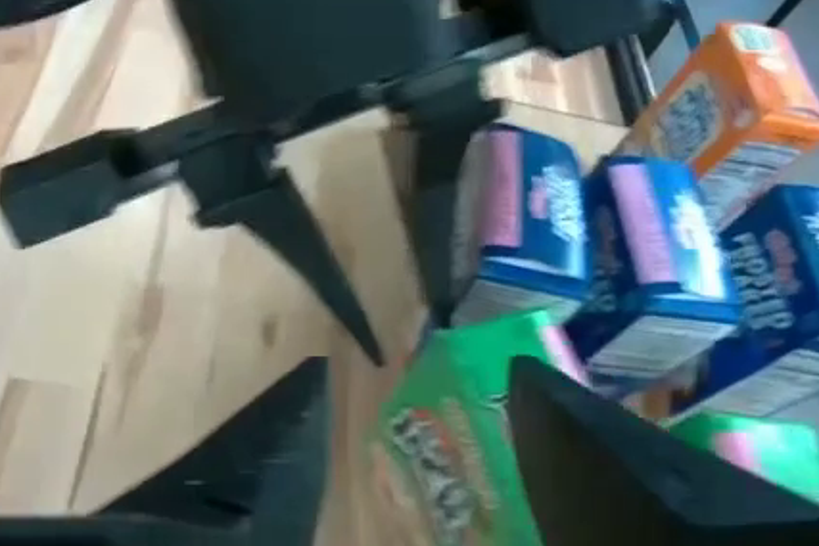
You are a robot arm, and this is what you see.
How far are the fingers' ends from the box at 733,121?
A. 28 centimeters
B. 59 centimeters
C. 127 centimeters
A.
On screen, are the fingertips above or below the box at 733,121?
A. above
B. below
B.
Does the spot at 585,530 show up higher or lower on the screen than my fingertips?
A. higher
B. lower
B.
